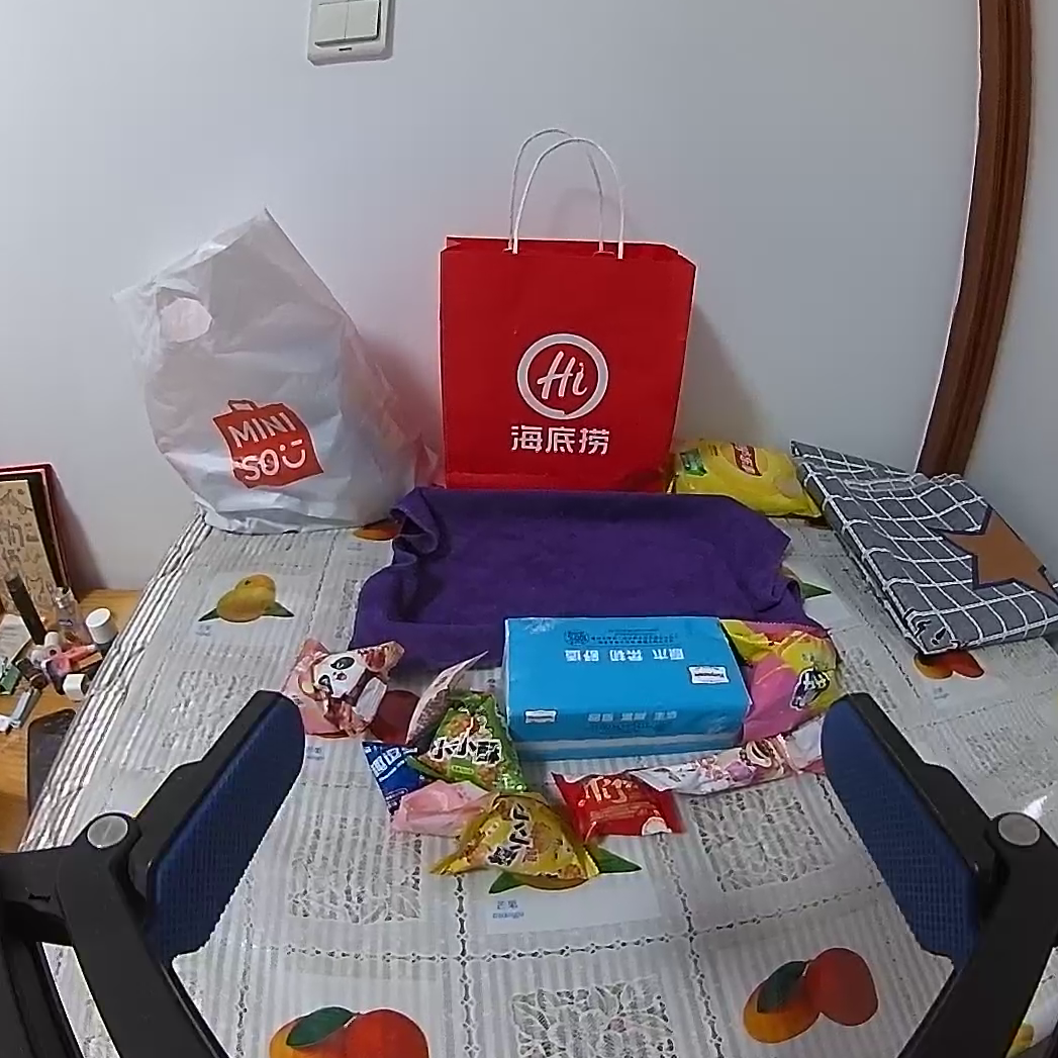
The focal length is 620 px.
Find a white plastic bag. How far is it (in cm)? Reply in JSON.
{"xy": [262, 415], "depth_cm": 51.4}
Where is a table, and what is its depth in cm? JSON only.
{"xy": [575, 961], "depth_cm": 27.1}
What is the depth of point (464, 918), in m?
0.287
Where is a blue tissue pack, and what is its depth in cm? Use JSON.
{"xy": [620, 688], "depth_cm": 37.7}
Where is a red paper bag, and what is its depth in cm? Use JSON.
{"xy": [567, 365], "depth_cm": 56.8}
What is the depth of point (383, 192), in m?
0.571
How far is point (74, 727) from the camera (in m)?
0.350
